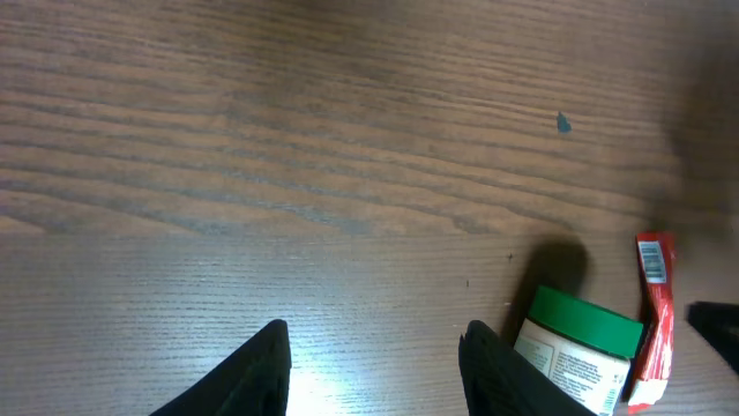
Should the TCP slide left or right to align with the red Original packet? Right, as far as I can tell.
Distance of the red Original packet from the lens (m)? Around 0.305 meters.
